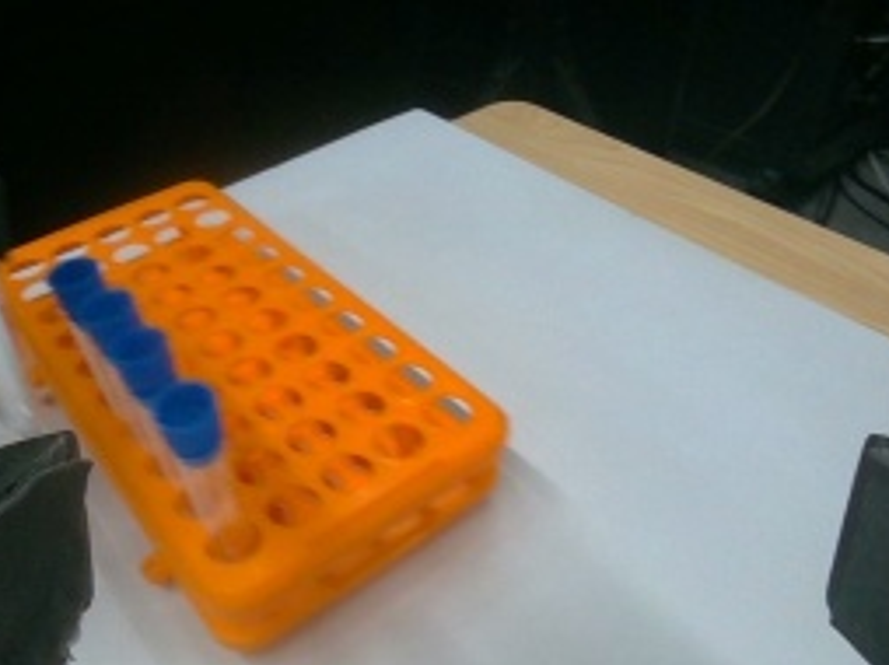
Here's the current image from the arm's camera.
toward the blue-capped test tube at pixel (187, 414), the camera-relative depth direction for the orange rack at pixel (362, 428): closer
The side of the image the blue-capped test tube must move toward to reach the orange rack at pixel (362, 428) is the right.
